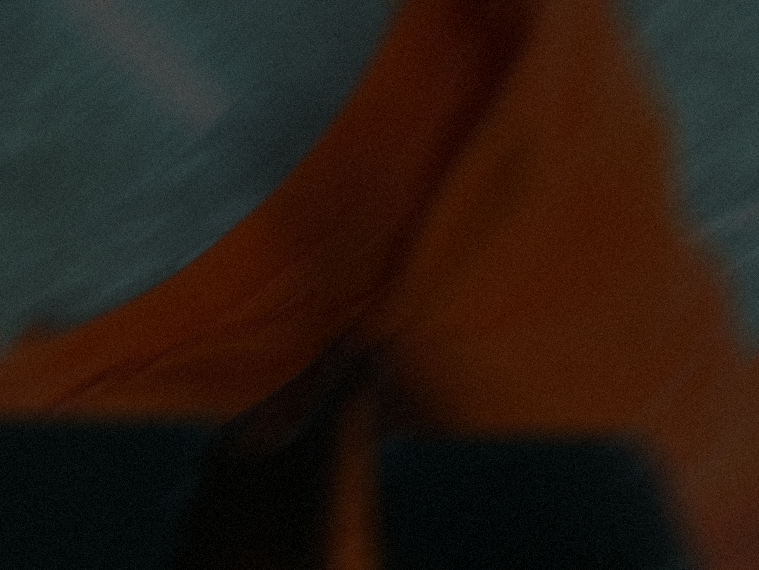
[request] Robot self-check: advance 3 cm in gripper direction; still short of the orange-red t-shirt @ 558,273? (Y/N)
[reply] N
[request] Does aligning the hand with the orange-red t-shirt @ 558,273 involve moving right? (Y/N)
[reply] Y
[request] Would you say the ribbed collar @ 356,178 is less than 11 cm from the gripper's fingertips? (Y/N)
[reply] Y
